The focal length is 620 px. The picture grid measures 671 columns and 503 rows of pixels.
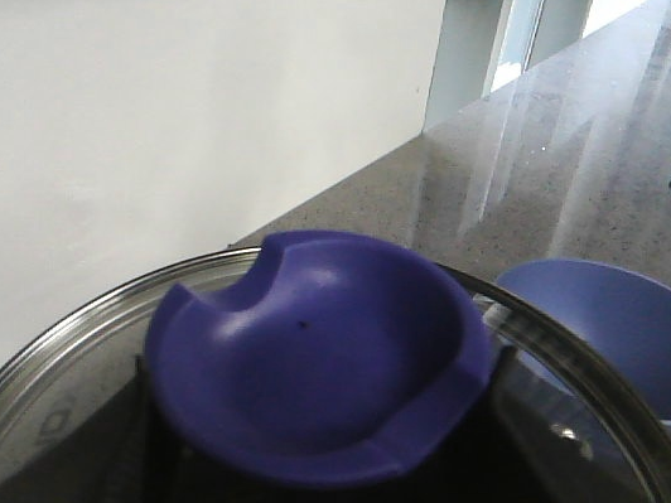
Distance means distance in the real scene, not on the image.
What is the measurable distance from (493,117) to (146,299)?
2.375 feet

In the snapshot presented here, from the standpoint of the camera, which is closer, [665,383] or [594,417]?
[594,417]

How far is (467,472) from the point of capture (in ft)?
0.331

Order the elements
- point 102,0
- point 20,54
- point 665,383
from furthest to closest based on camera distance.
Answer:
point 665,383
point 102,0
point 20,54

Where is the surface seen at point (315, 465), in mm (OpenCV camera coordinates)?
(-3, 33, 99)

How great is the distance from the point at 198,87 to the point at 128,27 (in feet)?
0.244

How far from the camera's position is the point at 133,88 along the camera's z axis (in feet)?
1.247

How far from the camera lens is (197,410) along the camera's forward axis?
0.101 m

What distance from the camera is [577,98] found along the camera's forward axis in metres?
0.923

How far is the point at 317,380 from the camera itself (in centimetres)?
11.9

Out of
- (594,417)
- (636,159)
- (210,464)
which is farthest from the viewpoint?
(636,159)

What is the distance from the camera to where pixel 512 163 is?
72.2cm

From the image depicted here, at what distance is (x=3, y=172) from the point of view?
330 mm

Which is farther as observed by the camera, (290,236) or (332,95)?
(332,95)

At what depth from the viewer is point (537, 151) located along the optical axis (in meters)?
0.755

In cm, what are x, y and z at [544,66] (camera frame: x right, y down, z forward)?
(35.0, -31.2, 105.0)

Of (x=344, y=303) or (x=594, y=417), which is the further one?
(x=594, y=417)

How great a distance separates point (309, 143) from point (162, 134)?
18.6 cm

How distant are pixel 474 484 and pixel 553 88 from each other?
3.124 feet

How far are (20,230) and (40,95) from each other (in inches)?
3.08

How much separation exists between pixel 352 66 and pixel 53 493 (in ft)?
1.819

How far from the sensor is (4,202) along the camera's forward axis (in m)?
0.338

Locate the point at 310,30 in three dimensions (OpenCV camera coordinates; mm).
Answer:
(-20, -183, 508)
